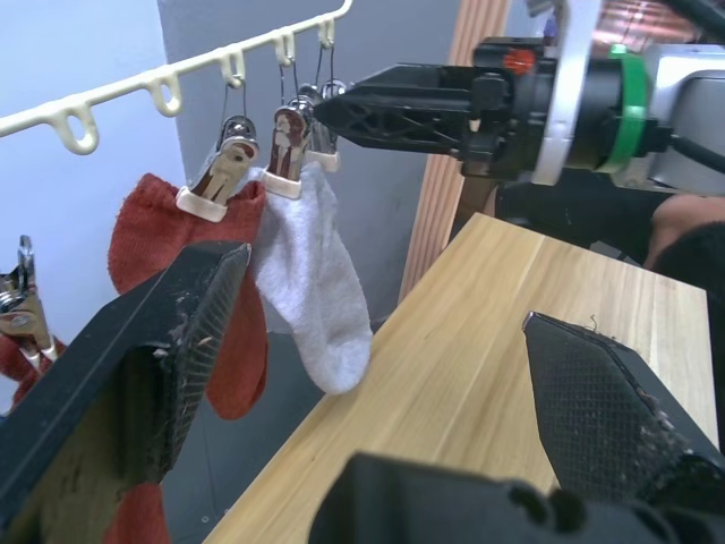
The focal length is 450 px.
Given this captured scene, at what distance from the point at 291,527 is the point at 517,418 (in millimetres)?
174

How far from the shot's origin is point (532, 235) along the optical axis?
0.508 metres

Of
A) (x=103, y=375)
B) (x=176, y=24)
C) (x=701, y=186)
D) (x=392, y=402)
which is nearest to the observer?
(x=103, y=375)

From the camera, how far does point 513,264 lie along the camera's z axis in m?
0.462

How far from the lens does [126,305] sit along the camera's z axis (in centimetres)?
6.9

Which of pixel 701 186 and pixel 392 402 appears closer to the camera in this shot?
pixel 701 186

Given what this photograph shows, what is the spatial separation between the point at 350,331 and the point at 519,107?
0.178 m

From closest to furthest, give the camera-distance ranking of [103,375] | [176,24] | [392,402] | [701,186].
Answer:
[103,375] < [701,186] < [392,402] < [176,24]

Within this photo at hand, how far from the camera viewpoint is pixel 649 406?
0.226 ft

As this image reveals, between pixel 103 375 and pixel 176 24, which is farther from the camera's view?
pixel 176 24

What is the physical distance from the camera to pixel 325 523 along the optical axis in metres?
0.056

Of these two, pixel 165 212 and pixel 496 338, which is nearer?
pixel 165 212

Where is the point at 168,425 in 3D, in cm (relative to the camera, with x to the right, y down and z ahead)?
(-3.0, 2.4, 6.8)

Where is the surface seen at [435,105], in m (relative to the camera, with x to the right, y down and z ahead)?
(0.030, -0.068, 0.181)

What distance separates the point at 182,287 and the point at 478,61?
0.531 ft

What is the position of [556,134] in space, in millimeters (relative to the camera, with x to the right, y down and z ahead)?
(79, -56, 179)

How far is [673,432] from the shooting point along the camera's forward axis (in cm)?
6.4

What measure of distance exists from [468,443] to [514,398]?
0.053 meters

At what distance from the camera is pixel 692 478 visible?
2.45 inches

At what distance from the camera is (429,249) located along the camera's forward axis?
564mm

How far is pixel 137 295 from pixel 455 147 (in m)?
0.155

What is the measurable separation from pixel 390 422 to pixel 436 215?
0.271 m

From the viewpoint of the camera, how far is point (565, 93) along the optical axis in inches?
6.81
